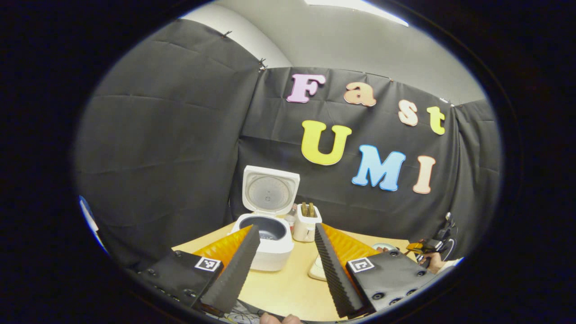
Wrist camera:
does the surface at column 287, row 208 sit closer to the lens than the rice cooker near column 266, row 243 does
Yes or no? no
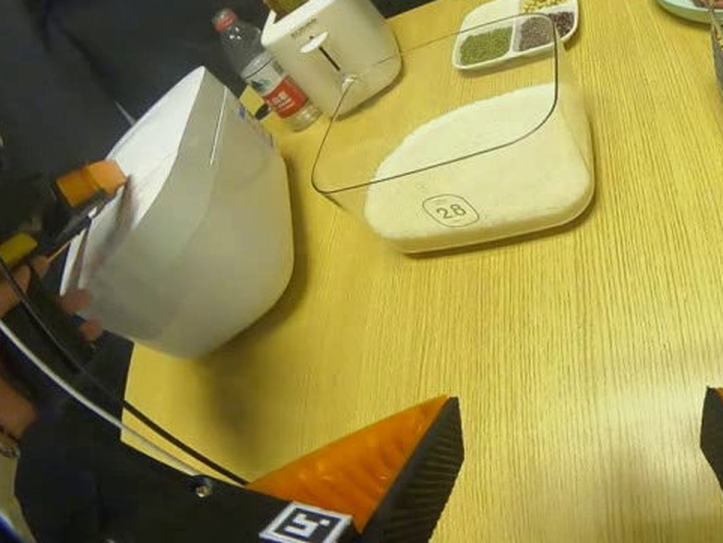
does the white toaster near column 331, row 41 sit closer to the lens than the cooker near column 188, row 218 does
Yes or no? no
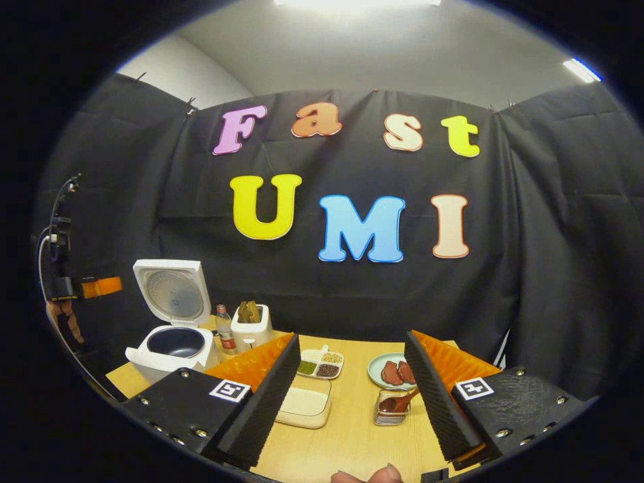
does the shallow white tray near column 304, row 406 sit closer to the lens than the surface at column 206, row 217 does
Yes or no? yes
